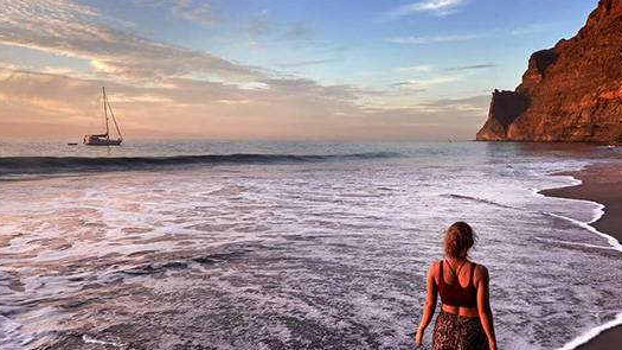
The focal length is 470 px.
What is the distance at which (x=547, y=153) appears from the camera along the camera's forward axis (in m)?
61.0

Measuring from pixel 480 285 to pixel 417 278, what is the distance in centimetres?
449

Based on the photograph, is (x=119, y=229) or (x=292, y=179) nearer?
(x=119, y=229)

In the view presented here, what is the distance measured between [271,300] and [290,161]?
152ft

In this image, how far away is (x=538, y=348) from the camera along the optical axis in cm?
434

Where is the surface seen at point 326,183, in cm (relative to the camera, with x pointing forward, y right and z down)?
(2601, 93, 53)

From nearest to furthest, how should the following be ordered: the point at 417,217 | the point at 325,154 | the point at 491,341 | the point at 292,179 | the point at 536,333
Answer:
the point at 491,341, the point at 536,333, the point at 417,217, the point at 292,179, the point at 325,154

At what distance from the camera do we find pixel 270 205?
16.2 m

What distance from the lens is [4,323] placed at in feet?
18.1

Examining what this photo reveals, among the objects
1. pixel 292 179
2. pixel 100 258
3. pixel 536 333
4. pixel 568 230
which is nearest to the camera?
pixel 536 333

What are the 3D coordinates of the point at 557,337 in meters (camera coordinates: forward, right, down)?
(4.56, 2.56, 1.68)

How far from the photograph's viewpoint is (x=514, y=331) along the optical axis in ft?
15.7

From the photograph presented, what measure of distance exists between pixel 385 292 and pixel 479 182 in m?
20.2

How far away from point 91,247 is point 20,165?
32.7 meters

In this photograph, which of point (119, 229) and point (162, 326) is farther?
point (119, 229)

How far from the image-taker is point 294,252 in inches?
352

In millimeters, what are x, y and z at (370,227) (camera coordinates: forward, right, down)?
(11643, 1517, 1333)

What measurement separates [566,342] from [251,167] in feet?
126

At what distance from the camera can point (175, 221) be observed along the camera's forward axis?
12.8 meters

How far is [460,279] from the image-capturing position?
2846 mm

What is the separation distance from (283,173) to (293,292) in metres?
27.8

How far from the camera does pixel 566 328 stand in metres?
4.79

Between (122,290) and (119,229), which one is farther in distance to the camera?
(119,229)
